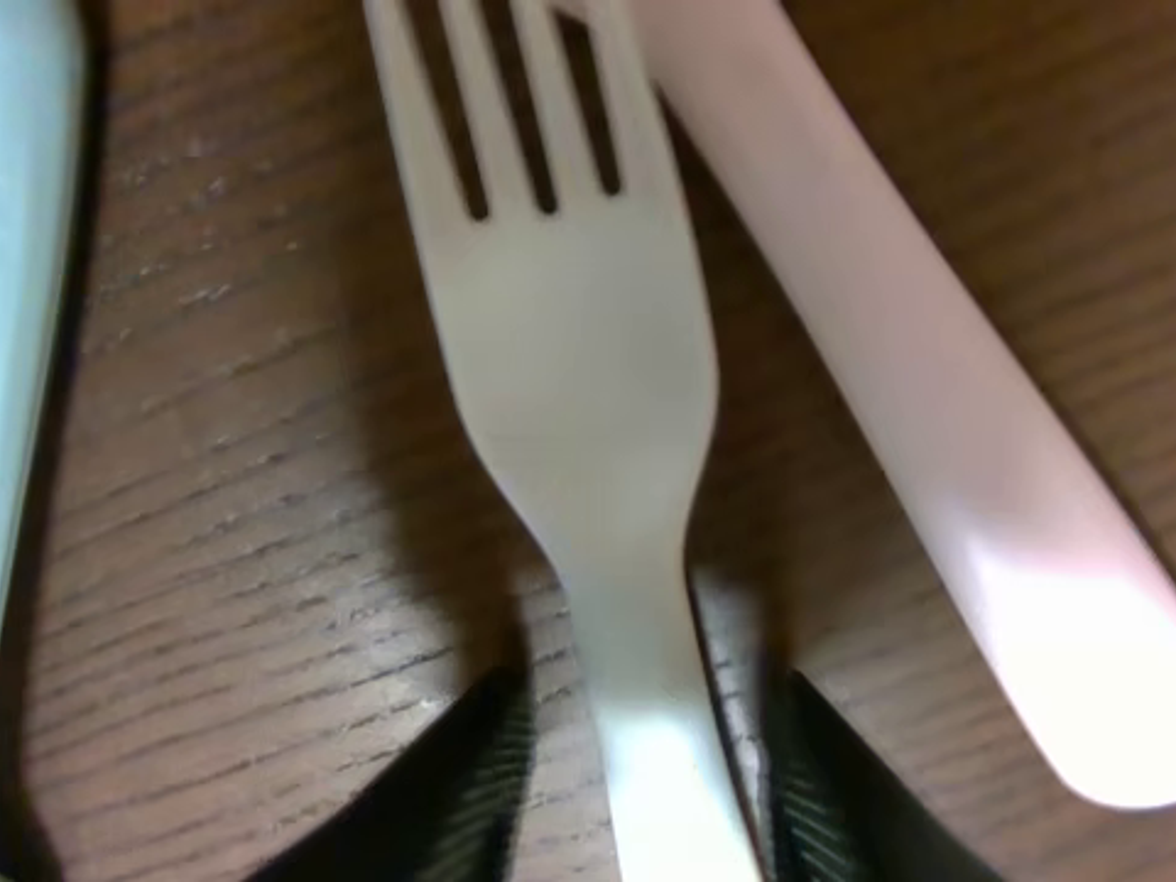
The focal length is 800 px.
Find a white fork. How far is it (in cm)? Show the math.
Pixel: (564, 290)
Edges: (482, 459), (713, 403)
Span in the image = sqrt((713 - 482)^2 + (459 - 403)^2) = 238 px
Physical span ≈ 2.5 cm
Depth = focal length * physical span / span in the image = 800 * 2.5 / 238 = 8.4 cm
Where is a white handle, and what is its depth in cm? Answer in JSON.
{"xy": [1086, 633], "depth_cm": 9.3}
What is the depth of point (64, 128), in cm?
7.2
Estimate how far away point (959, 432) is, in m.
0.09
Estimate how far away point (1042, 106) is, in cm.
7.6
